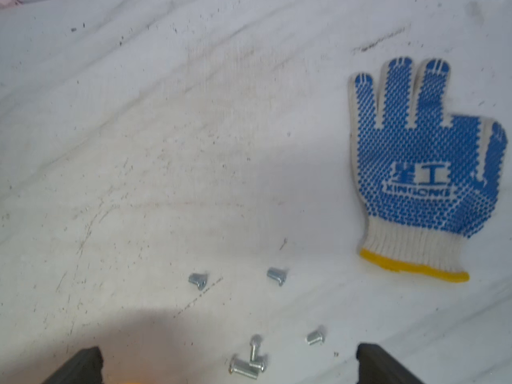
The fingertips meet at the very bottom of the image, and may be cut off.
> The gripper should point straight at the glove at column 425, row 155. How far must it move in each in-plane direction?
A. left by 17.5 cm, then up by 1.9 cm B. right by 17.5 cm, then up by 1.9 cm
B
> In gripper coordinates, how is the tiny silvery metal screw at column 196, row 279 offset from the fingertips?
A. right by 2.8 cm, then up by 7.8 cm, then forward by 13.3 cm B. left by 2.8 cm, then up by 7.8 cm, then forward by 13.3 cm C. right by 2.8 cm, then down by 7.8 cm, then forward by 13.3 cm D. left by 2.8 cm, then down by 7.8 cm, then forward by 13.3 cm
D
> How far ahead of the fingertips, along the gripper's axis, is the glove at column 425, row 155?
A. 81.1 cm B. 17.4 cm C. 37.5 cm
B
